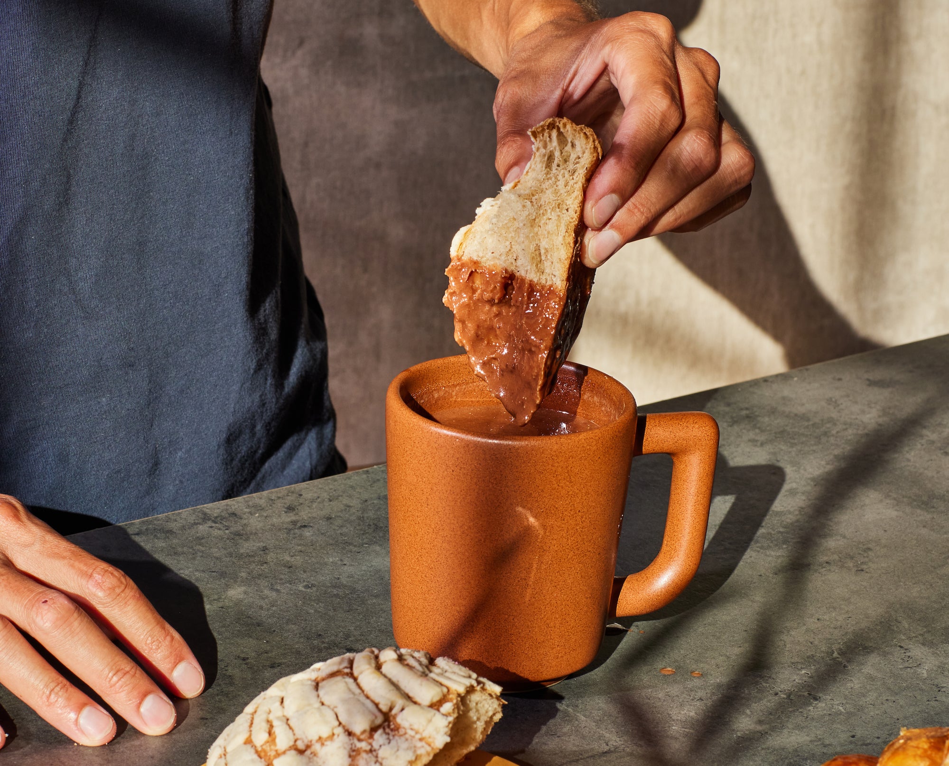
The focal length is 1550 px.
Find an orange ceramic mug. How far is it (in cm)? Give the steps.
Position in the image: (530, 521)
Edge pixels: (391, 564), (712, 467)
Span in the image = sqrt((712 - 391)**2 + (564 - 467)**2) = 335 px
Actual span ~ 11.5 cm
Depth = focal length * actual span / span in the image = 1550 * 11.5 / 335 = 53.2 cm
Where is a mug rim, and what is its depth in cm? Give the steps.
Position in the image: (509, 437)
Edge pixels: (386, 397), (635, 415)
Span in the image = sqrt((635 - 386)**2 + (415 - 397)**2) = 250 px
Actual span ~ 8.6 cm
Depth = focal length * actual span / span in the image = 1550 * 8.6 / 250 = 53.3 cm
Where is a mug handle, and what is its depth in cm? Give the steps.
Position in the image: (681, 510)
Edge pixels: (653, 609), (693, 412)
Span in the image = sqrt((693 - 653)**2 + (609 - 412)**2) = 201 px
Actual span ~ 7.2 cm
Depth = focal length * actual span / span in the image = 1550 * 7.2 / 201 = 55.5 cm
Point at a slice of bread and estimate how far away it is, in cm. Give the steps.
Position in the image: (526, 268)
Edge pixels: (504, 405), (561, 117)
Span in the image = sqrt((561 - 504)**2 + (405 - 117)**2) = 294 px
Actual span ~ 10.9 cm
Depth = focal length * actual span / span in the image = 1550 * 10.9 / 294 = 57.5 cm
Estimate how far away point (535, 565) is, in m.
0.52
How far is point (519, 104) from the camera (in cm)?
69.6
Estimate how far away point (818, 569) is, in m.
0.64
